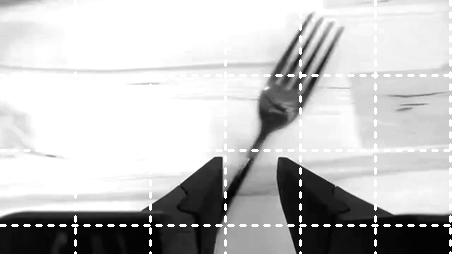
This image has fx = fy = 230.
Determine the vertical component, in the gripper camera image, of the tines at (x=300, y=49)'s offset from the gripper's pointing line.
up 5.2 centimeters
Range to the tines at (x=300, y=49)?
about 12.7 centimeters
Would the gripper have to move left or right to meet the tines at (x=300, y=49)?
right
